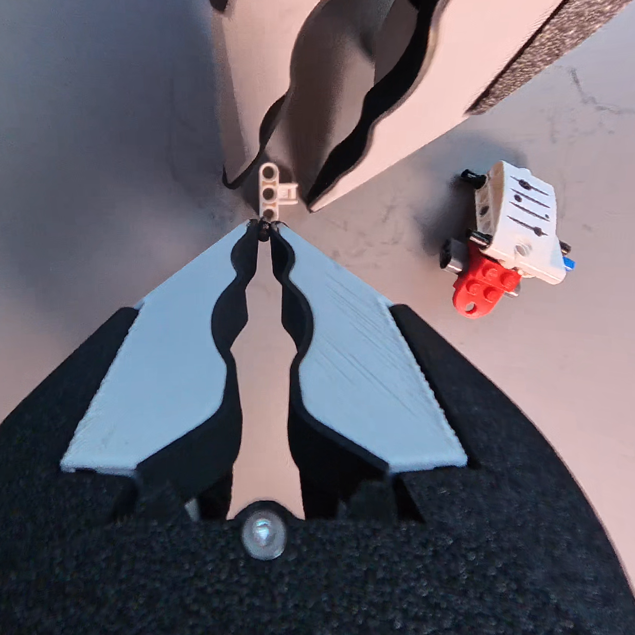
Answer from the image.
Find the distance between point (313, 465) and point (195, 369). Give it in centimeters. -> Between point (313, 465) and point (195, 369), the distance is 2.8 cm.
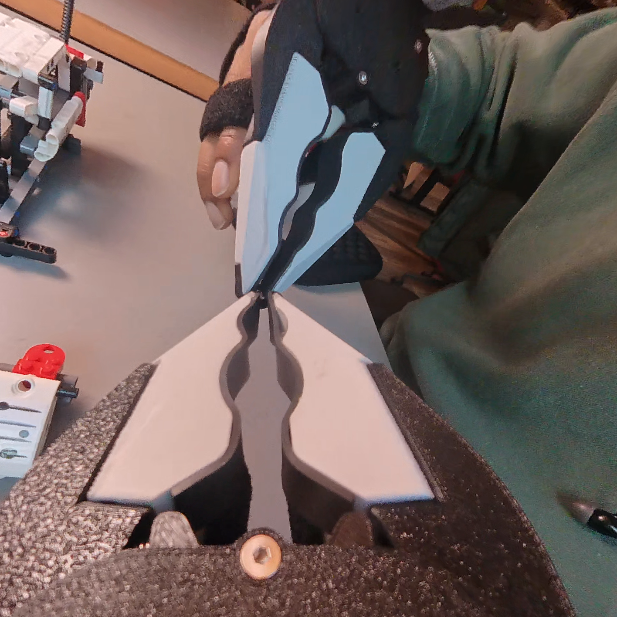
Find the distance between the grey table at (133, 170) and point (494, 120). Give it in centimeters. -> Between the grey table at (133, 170) and point (494, 120), the distance is 34.8 cm.
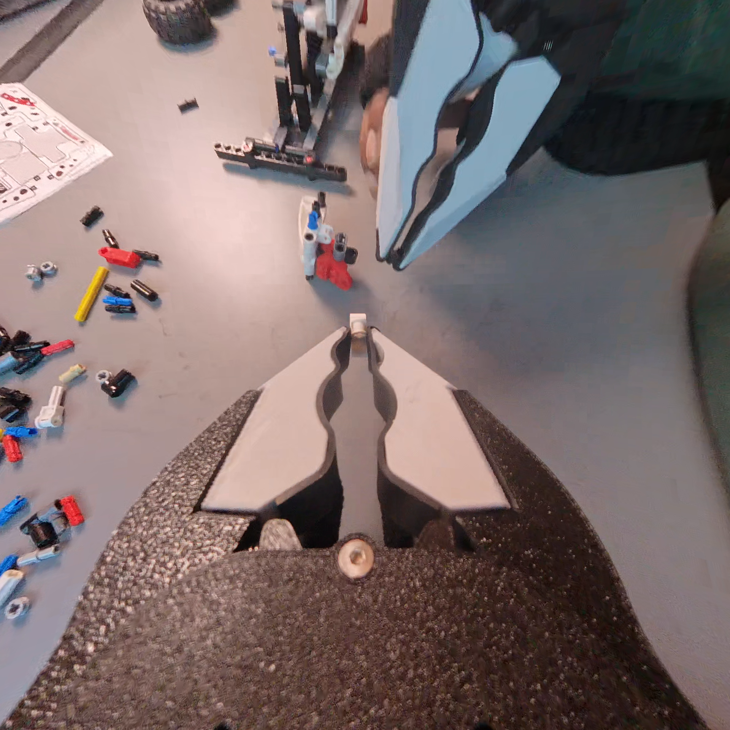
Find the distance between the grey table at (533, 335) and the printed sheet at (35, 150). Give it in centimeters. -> Between the grey table at (533, 335) and the printed sheet at (35, 150), the distance is 39.4 cm.
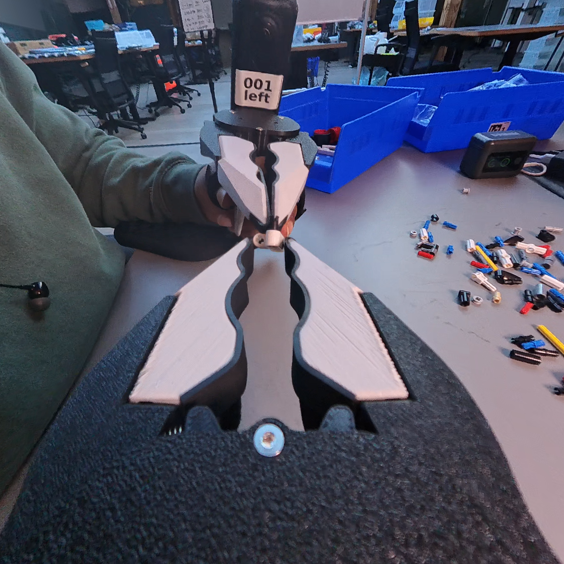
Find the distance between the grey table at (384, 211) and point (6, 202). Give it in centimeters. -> Between the grey table at (384, 211) and point (6, 202), the distance is 40.0 cm.
